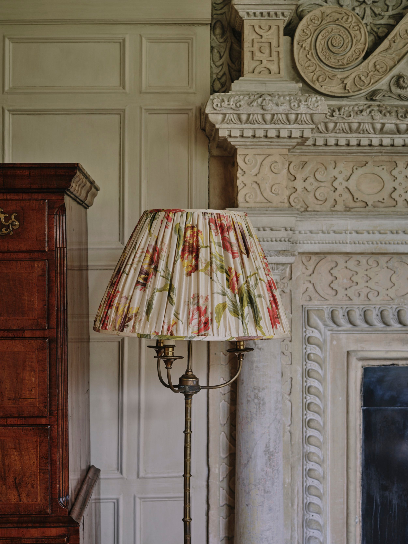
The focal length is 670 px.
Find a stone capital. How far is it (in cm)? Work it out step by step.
Location: (261, 119)
Edge pixels: (202, 122), (323, 116)
Apparent size = sqrt((323 - 202)^2 + (122 - 116)^2) = 121 px
Real size: about 38.3 cm
Depth = focal length * real size / apparent size = 670 * 38.3 / 121 = 212.1 cm
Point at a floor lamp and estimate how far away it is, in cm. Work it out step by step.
Location: (191, 296)
Edge pixels: (186, 543), (197, 211)
Apparent size = sqrt((197 - 186)^2 + (543 - 211)^2) = 332 px
Real size: about 83.4 cm
Depth = focal length * real size / apparent size = 670 * 83.4 / 332 = 168.3 cm
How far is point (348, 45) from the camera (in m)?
2.253
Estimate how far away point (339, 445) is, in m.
2.299
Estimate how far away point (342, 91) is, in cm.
226.0
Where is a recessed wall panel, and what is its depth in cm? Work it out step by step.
Location: (75, 148)
Edge pixels: (33, 111), (120, 224)
Apparent size = sqrt((120 - 33)^2 + (224 - 111)^2) = 143 px
Real size: about 48.5 cm
Depth = focal length * real size / apparent size = 670 * 48.5 / 143 = 227.2 cm
